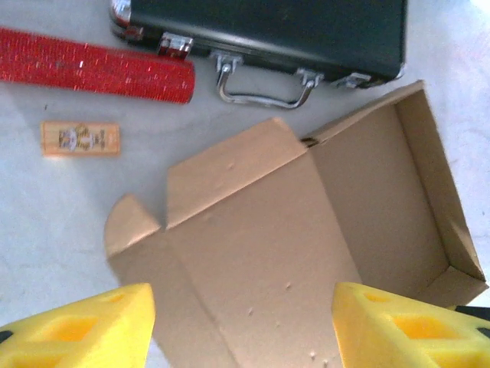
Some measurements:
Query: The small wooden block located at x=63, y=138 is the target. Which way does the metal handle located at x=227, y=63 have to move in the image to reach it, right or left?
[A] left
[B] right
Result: A
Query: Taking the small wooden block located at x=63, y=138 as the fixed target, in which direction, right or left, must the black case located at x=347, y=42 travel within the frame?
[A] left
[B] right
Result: A
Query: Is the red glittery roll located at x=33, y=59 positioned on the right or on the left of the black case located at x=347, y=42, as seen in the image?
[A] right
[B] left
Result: B
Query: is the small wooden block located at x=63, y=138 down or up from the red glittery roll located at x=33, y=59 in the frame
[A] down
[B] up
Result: A
